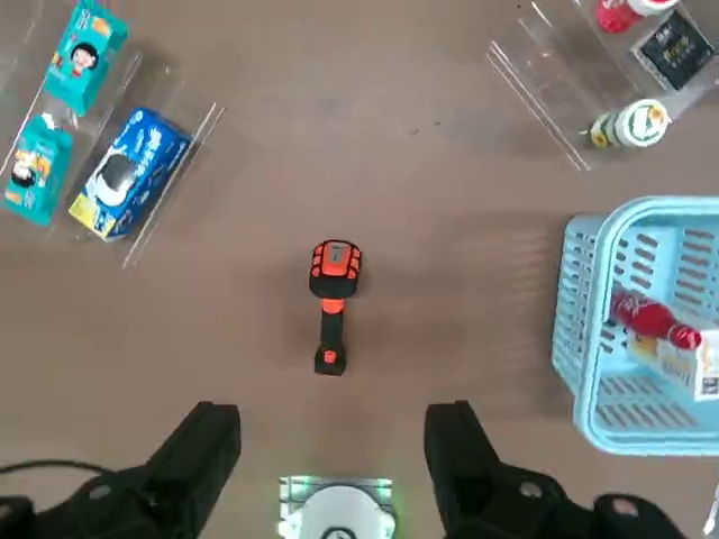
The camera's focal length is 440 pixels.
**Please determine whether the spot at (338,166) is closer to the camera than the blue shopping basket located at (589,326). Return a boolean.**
false

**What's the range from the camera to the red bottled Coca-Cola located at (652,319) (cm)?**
roughly 55.3 centimeters

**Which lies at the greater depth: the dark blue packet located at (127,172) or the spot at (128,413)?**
the spot at (128,413)

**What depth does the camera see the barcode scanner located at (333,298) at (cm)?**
roughly 60.6 centimeters

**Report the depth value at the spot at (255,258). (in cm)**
roughly 68.1 centimeters

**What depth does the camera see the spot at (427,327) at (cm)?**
roughly 70.2 centimeters

